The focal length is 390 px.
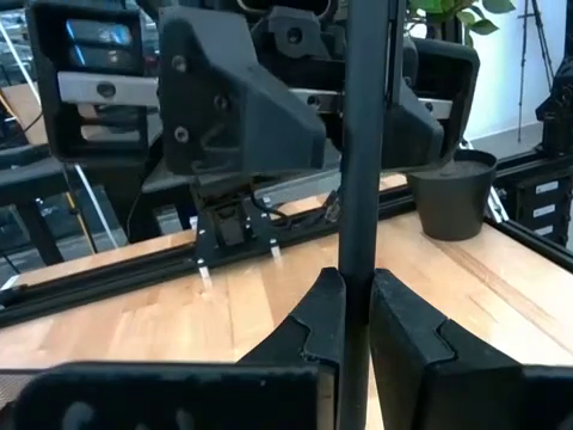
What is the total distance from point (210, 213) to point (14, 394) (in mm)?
292

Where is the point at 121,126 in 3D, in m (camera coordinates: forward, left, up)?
(0.164, 0.067, 0.036)

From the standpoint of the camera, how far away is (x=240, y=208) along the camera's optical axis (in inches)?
22.64

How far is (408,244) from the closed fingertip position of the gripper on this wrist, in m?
0.442

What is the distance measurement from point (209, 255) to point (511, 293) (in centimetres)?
39.5

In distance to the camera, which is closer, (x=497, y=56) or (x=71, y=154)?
(x=71, y=154)

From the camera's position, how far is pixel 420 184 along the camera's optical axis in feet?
1.608

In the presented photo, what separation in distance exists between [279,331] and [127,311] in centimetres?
51.3

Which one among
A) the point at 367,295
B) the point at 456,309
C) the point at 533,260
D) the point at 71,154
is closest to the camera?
the point at 367,295

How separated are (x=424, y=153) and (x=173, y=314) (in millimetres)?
439

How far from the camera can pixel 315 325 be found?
0.069m

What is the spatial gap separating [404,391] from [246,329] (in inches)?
15.17

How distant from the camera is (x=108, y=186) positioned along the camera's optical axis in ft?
2.769

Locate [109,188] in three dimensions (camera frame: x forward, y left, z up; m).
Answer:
(0.845, 0.370, 0.056)

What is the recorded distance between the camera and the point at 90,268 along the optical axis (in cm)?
64.8

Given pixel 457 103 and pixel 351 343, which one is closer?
pixel 351 343

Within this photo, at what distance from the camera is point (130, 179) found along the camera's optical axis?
2.792 ft

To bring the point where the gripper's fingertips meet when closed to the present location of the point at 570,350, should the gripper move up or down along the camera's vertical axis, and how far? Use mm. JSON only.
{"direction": "down", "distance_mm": 97}

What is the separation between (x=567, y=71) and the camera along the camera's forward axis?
0.557 meters

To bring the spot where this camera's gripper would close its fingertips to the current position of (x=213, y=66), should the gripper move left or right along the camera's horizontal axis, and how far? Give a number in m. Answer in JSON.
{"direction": "left", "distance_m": 0.044}

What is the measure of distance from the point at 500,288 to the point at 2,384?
507mm

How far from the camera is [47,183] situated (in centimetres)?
81.8

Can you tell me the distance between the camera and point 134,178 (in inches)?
33.56

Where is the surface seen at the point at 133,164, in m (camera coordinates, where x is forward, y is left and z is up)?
(0.169, 0.064, 0.021)

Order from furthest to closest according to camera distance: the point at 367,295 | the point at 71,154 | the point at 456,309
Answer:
1. the point at 456,309
2. the point at 71,154
3. the point at 367,295

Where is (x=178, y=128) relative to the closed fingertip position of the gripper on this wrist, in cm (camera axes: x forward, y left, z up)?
(3.8, 5.9, 5.2)
